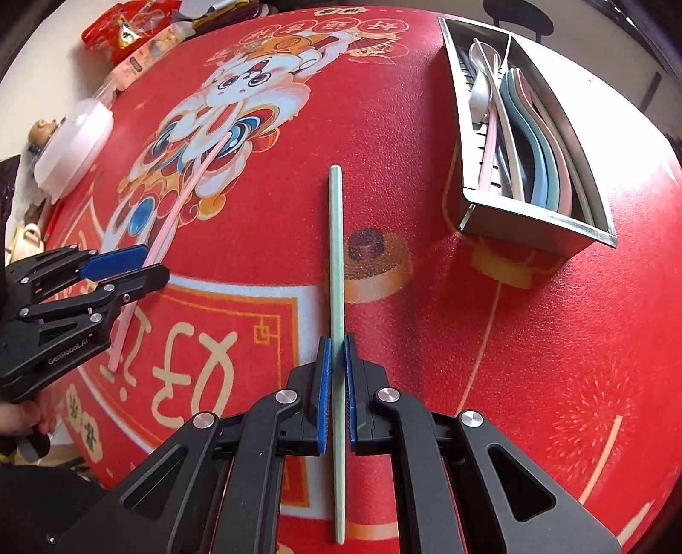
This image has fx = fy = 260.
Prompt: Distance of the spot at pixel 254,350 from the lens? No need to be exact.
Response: About 14 cm.

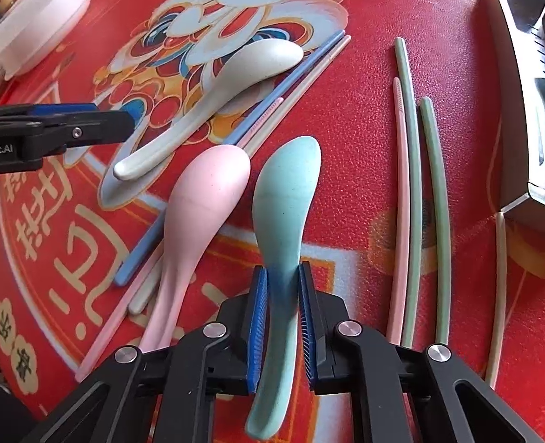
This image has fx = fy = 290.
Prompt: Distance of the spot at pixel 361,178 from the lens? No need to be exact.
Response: About 14 cm.

